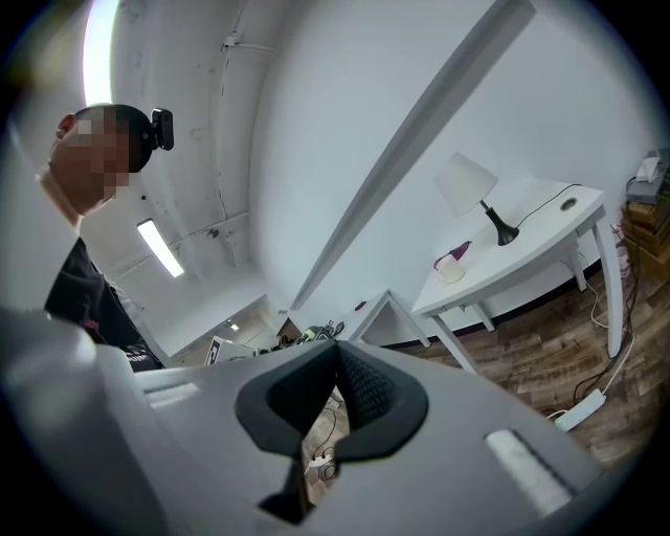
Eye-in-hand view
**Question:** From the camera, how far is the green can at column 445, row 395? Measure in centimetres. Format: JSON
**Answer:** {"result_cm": null}

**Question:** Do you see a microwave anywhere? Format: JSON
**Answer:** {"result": false}

**Question:** Any idea how far the surface at column 233, row 229 is from the surface at column 430, row 258? Measure in centimetres. Format: JSON
**Answer:** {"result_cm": 291.8}

